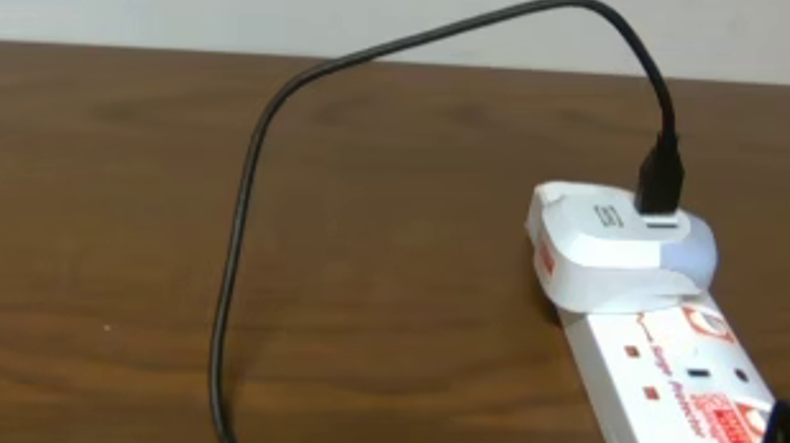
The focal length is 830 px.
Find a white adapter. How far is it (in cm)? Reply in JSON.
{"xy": [681, 398], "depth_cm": 29.9}
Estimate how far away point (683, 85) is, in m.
0.593
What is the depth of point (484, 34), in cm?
61.7
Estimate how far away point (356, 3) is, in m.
0.607
